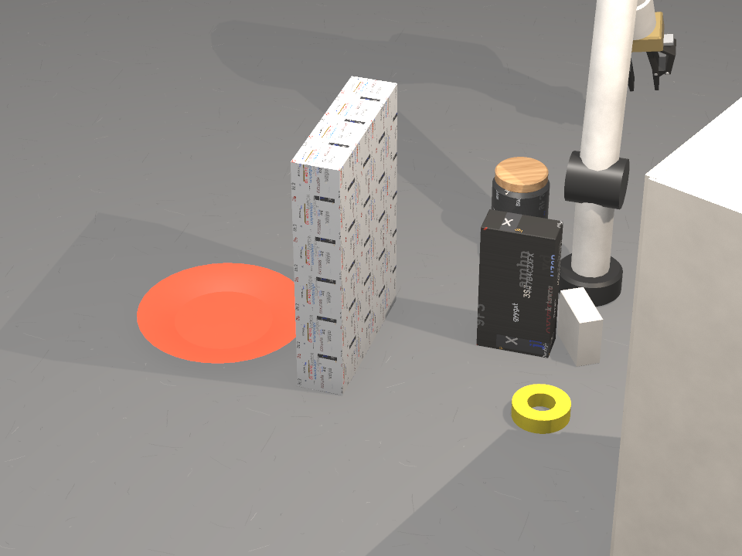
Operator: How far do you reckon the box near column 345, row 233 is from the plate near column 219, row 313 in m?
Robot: Straight-line distance, the box near column 345, row 233 to the plate near column 219, row 313: 0.30 m.
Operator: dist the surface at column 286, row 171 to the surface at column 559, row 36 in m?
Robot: The direct distance between the surface at column 286, row 171 and the surface at column 559, row 36 works out to 0.56 m.
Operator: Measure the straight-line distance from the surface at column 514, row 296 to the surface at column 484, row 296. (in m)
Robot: The surface at column 514, row 296 and the surface at column 484, row 296 sit about 0.04 m from each other.
